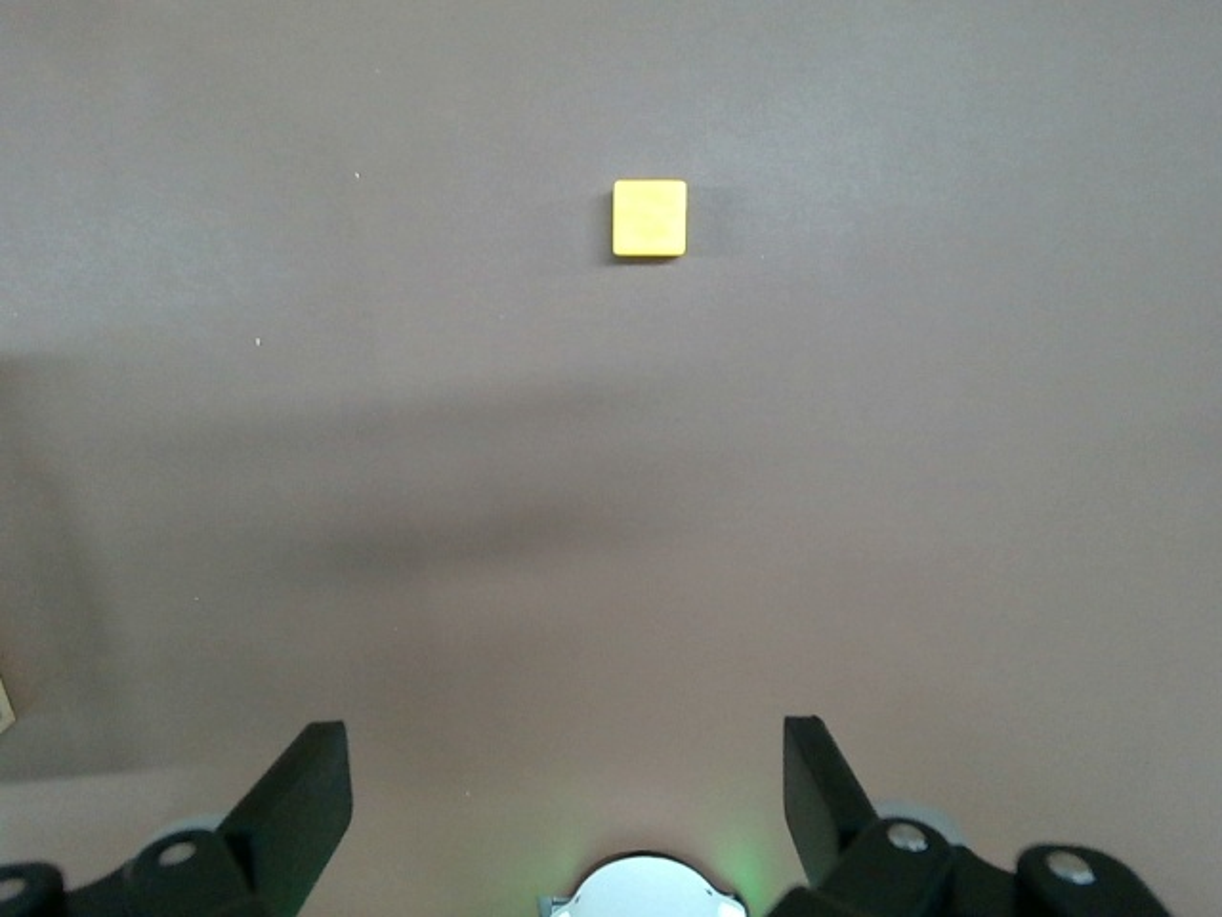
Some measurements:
### Is the block at pixel (652, 218) small enough across to fit a 9.2 cm opening?
(A) No (B) Yes
B

### Which has the lower depth value, the table at pixel (957, 478) or the block at pixel (652, 218)?
(A) the block (B) the table
A

### What is the true 3D distance from the block at pixel (652, 218) to the table at pixel (957, 478)?
(A) 22 cm (B) 32 cm
B

